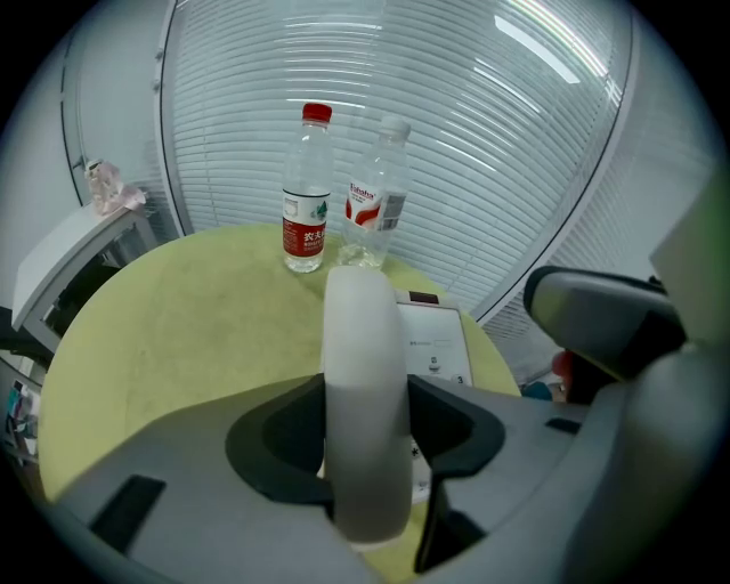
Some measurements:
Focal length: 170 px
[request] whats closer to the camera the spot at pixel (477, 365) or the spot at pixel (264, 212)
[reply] spot at pixel (477, 365)
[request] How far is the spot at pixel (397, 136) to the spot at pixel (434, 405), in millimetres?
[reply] 220
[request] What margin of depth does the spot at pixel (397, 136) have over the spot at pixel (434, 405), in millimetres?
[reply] 74
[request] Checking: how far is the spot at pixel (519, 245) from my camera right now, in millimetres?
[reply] 367
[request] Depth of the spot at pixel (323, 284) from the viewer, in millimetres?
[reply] 268
